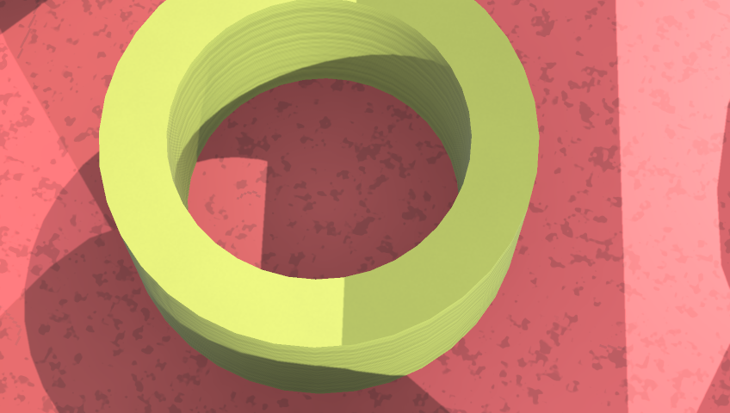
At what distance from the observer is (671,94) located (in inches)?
16.59

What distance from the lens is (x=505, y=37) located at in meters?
0.374

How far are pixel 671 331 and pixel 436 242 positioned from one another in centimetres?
8.2

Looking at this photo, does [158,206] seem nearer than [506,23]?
Yes

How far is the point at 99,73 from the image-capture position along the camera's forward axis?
42.3cm

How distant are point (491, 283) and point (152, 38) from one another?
10.6 centimetres

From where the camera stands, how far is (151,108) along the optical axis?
14.43 inches

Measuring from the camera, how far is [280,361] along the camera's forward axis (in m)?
0.362

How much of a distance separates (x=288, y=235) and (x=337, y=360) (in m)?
0.058

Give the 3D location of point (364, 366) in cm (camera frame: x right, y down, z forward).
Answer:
(0.0, 4.0, 36.8)

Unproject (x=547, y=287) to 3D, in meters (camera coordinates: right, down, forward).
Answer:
(0.050, 0.022, 0.401)

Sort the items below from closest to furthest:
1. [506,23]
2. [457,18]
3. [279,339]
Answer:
[279,339], [457,18], [506,23]

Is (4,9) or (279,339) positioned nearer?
(279,339)

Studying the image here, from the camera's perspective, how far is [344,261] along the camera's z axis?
403mm

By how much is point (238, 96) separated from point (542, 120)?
8.7cm

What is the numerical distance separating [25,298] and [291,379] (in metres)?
0.079

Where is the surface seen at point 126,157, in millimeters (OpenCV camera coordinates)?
(-59, -12, 362)

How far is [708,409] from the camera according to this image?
1.277 ft

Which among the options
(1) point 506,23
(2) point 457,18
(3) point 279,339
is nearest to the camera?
(3) point 279,339

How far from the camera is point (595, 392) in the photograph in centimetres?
39.1

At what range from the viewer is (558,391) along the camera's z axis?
391 mm

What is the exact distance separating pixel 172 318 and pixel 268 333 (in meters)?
0.043
